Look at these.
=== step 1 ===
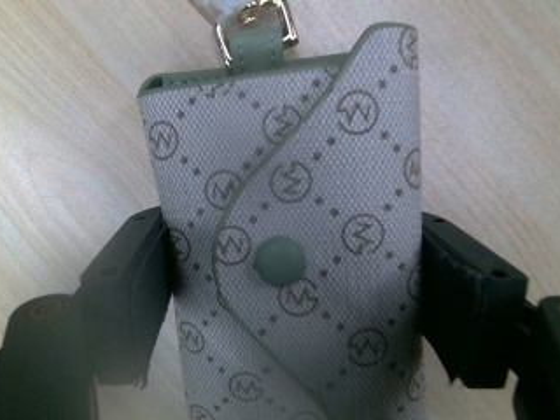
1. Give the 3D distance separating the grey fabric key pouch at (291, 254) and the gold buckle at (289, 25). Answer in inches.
~2 in
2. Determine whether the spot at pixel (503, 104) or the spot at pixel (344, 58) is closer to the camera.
the spot at pixel (344, 58)
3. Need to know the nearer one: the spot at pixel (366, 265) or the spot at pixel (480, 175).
the spot at pixel (366, 265)
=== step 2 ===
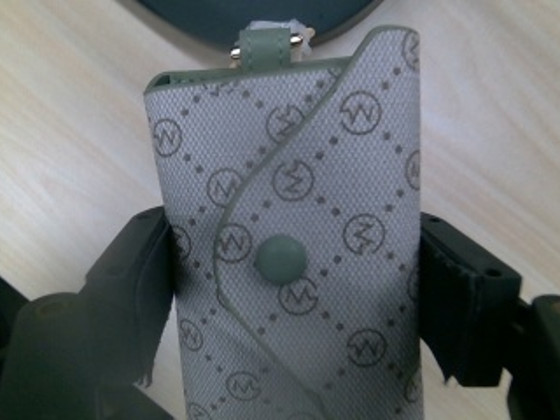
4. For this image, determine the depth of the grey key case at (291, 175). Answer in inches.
~3 in
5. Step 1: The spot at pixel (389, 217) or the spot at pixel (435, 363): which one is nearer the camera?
the spot at pixel (389, 217)
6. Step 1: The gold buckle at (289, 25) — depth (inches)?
~3 in
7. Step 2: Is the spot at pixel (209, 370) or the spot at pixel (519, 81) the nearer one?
the spot at pixel (209, 370)
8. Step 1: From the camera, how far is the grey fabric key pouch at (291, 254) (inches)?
~3 in
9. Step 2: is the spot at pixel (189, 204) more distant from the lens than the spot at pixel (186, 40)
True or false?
false
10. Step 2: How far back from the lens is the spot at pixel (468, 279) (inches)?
~3 in
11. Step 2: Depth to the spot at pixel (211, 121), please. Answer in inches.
~3 in
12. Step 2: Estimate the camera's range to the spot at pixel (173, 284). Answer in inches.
~3 in
